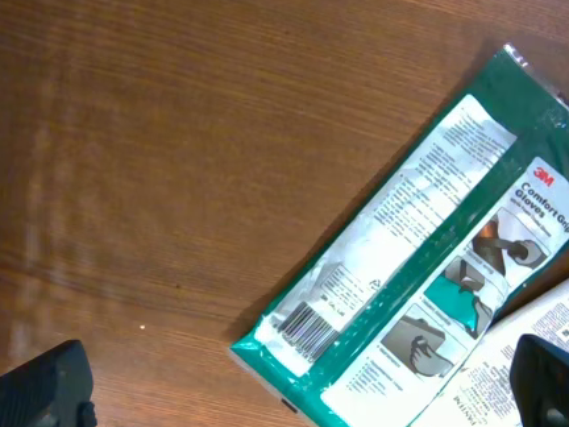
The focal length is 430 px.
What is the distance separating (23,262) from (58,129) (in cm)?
10.4

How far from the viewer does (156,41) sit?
320mm

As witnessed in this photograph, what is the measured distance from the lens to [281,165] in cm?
32.5

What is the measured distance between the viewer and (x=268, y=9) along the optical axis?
0.319 meters

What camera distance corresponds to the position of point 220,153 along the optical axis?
0.325m

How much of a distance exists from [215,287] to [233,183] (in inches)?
3.18

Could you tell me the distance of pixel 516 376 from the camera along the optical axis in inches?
3.63

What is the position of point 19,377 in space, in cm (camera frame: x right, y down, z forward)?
(-4.6, 2.8, 7.5)

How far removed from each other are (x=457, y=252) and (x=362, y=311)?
0.083m

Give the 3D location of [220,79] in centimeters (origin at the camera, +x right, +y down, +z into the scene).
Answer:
(-4.7, -10.0, 32.2)

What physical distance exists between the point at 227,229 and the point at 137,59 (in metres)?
0.143

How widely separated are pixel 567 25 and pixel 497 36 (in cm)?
5.7

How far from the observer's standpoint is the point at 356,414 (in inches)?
12.56

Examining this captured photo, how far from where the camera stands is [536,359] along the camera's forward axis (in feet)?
0.278

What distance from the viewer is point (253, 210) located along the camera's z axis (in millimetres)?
327

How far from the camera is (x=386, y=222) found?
317 millimetres

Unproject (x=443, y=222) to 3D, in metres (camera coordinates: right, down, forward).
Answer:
(0.119, 0.006, 0.314)

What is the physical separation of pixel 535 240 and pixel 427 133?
113mm
